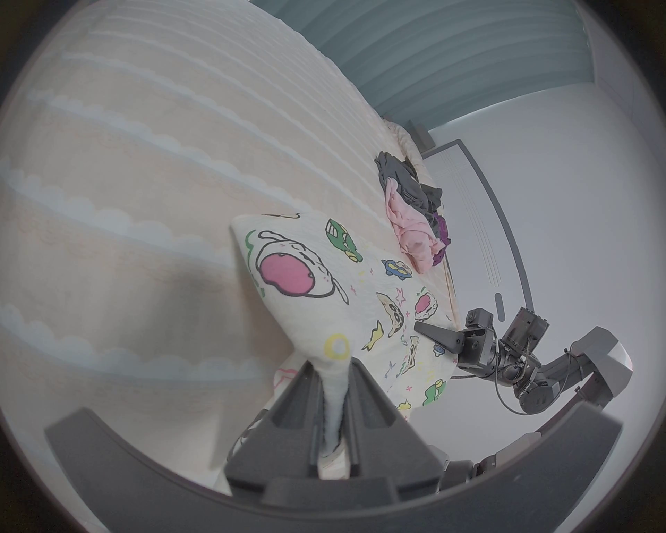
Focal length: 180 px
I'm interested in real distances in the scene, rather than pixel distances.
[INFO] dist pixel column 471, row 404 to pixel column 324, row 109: 140.8 cm
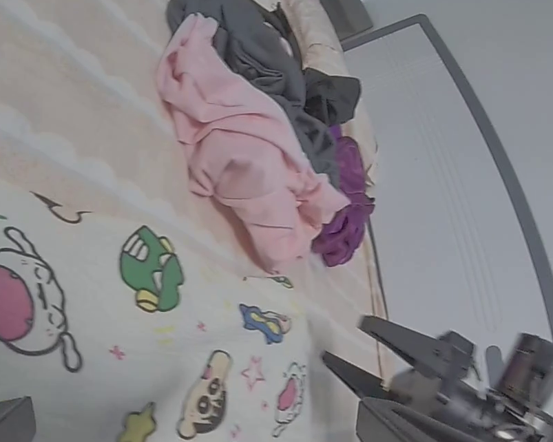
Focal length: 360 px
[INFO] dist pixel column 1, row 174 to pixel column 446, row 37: 148.0 cm
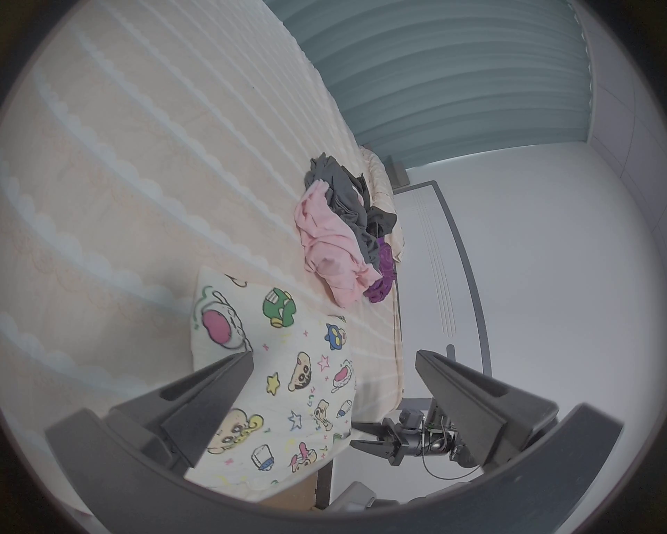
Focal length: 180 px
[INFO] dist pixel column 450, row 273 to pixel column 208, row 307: 105.7 cm
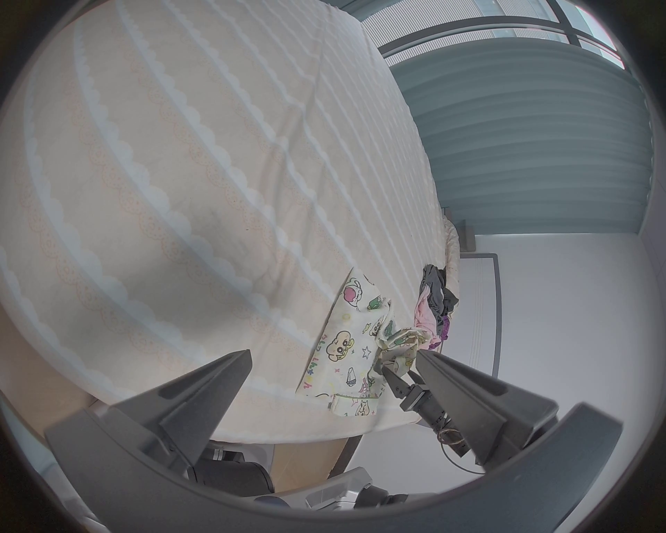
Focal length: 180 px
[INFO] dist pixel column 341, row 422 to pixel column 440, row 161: 169.9 cm
